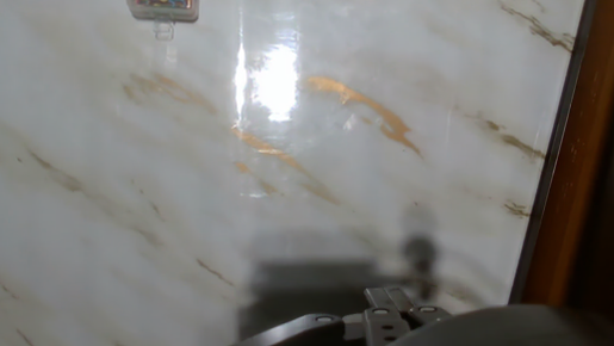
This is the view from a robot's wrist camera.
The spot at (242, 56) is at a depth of 432 mm.
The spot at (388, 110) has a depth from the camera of 442 mm.
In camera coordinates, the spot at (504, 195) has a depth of 451 mm.
